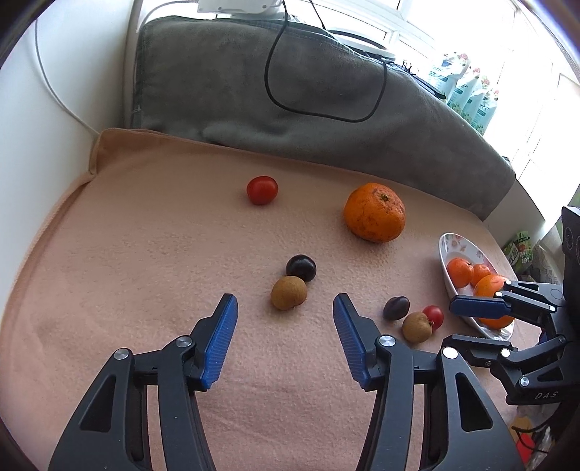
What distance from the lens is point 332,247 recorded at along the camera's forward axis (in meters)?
0.222

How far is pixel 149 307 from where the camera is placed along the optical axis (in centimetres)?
13.0

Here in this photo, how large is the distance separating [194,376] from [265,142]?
280mm

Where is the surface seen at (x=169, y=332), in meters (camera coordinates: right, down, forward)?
(-0.077, 0.060, 0.124)

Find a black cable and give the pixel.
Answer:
(326, 116)

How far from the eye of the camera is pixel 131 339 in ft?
0.360

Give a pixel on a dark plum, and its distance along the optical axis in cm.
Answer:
(301, 267), 17.6 cm

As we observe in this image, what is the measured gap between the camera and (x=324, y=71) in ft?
0.694

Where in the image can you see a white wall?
[44,127]

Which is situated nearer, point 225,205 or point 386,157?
point 225,205

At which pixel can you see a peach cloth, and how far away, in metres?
(145, 290), 0.137 metres

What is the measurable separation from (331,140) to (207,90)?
0.588 ft

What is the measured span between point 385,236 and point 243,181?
17.2 cm

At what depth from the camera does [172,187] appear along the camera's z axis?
21.7cm

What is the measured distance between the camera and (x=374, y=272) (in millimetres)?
212

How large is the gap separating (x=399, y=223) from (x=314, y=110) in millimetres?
176

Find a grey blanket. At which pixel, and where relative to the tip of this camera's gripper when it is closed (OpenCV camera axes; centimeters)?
(290, 91), offset (0.6, -21.9, 9.9)

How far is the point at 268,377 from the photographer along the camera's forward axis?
122 millimetres

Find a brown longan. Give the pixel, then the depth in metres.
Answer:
(289,292), 0.156 metres

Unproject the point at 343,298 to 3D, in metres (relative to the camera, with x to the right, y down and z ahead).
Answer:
(0.029, 0.029, 0.109)

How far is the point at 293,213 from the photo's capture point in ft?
0.789

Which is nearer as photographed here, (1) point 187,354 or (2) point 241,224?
(1) point 187,354

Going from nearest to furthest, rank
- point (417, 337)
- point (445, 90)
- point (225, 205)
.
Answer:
1. point (417, 337)
2. point (225, 205)
3. point (445, 90)
